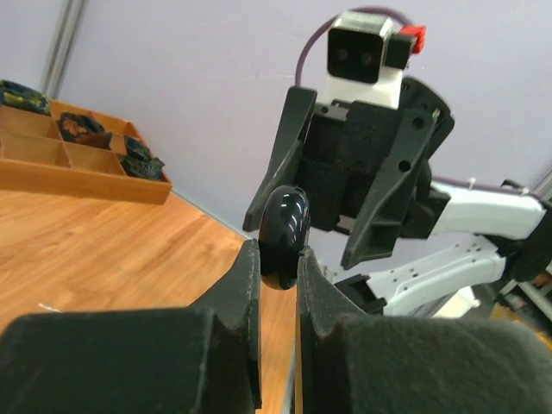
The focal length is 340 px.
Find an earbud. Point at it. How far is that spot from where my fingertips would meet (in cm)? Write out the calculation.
Where the fingertips would meet: pixel (279, 252), depth ≈ 14.9 cm
Earbud: pixel (286, 216), depth ≈ 14.1 cm
Ahead = object depth - fingertip depth = 14.1 - 14.9 = -0.8 cm
Right of the fingertips ≈ 0.3 cm
Down from the fingertips ≈ -1.6 cm
Distance = sqrt(ahead^2 + right^2 + down^2) = sqrt((-0.8)^2 + 0.3^2 + (-1.6)^2) = 1.8 cm
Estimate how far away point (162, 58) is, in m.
0.723
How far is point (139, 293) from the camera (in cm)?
45.2
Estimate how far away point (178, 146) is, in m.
0.783
